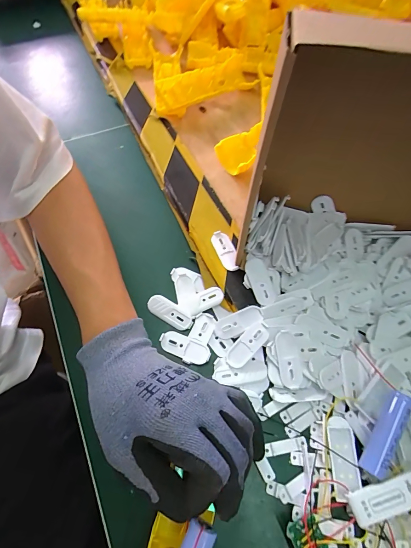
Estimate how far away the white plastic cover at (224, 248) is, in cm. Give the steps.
Opposite edges: (216, 231), (236, 270)
True size ≈ 4.7 cm
Size in the image = √((236 − 216)² + (270 − 231)²) = 44 px
Focal length ≈ 300 px
Distance from the camera = focal length × true size ÷ size in the image = 300 × 4.7 ÷ 44 = 32.0 cm
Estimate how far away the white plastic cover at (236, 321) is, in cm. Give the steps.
Opposite edges: (216, 335), (260, 311)
True size ≈ 4.9 cm
Size in the image = √((260 − 216)² + (335 − 311)²) = 50 px
Distance from the camera = focal length × true size ÷ size in the image = 300 × 4.9 ÷ 50 = 29.4 cm
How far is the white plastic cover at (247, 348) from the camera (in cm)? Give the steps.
Opposite edges: (265, 326), (229, 365)
True size ≈ 4.9 cm
Size in the image = √((265 − 229)² + (365 − 326)²) = 53 px
Distance from the camera = focal length × true size ÷ size in the image = 300 × 4.9 ÷ 53 = 27.7 cm
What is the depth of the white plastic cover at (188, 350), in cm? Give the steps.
Opposite edges: (160, 337), (209, 360)
True size ≈ 5.1 cm
Size in the image = √((209 − 160)² + (360 − 337)²) = 54 px
Distance from the camera = focal length × true size ÷ size in the image = 300 × 5.1 ÷ 54 = 28.3 cm
